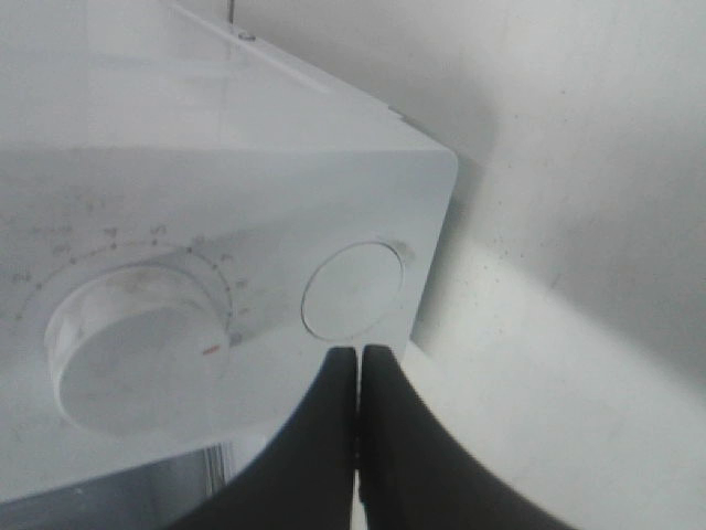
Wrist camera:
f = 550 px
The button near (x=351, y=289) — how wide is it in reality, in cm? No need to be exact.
3 centimeters
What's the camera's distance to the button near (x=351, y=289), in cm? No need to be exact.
16 centimeters
